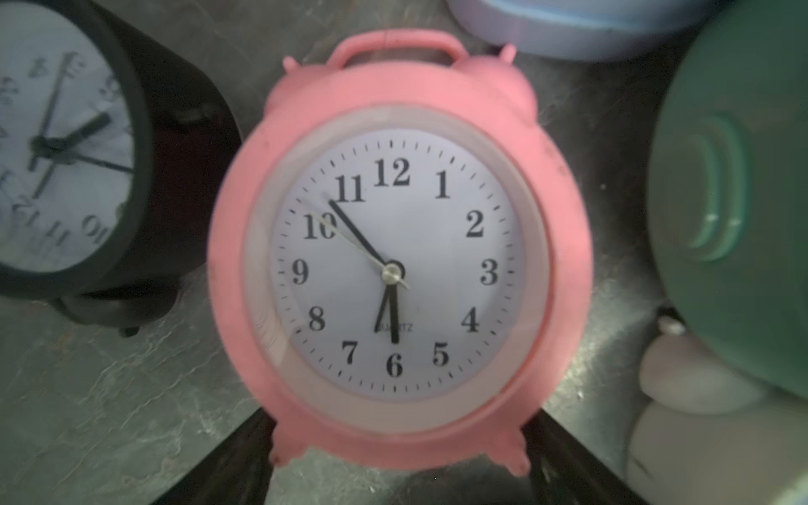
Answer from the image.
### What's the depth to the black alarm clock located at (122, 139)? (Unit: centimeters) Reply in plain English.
The depth of the black alarm clock located at (122, 139) is 9.1 centimetres.

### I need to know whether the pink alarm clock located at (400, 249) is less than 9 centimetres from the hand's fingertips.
Yes.

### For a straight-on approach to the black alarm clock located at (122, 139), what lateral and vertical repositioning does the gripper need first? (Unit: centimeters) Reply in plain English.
Aligning the claw with the black alarm clock located at (122, 139) in the gripper's frame takes 9.0 centimetres left and 7.8 centimetres up.

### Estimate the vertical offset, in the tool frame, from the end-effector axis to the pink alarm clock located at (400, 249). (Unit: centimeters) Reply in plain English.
The up/down offset of the pink alarm clock located at (400, 249) from the tool axis, in the end effector's frame, is 5.2 centimetres up.

